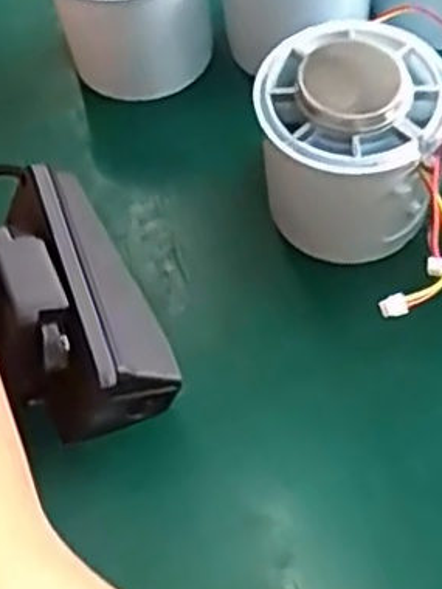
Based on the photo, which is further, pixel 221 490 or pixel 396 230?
pixel 396 230

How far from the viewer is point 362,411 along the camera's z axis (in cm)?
27.0

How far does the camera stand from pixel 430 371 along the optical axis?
27.3cm

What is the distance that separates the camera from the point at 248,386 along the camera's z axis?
0.901 ft

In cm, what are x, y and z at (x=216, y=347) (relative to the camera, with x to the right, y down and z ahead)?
(-0.1, 1.6, 28.2)

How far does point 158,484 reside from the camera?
255 mm

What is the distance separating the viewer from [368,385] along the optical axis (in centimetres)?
27.3

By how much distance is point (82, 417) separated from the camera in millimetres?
242

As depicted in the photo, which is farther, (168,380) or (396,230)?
(396,230)

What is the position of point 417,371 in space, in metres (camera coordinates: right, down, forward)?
(0.057, 0.022, 0.273)

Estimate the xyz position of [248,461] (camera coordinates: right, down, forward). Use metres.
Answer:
(0.008, 0.045, 0.261)

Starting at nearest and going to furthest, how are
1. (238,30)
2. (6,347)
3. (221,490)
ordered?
(6,347) < (221,490) < (238,30)

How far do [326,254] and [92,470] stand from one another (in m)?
0.095

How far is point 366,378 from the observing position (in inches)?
10.79

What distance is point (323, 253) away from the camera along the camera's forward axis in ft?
0.955

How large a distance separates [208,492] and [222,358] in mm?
42

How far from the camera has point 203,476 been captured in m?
0.257

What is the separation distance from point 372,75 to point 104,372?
10.6cm

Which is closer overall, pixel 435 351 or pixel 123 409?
pixel 123 409

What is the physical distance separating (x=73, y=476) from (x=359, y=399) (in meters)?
0.082

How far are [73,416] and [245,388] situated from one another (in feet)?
0.180

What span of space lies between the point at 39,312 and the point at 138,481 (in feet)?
0.185

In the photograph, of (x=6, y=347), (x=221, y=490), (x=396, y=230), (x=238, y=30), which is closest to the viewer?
(x=6, y=347)
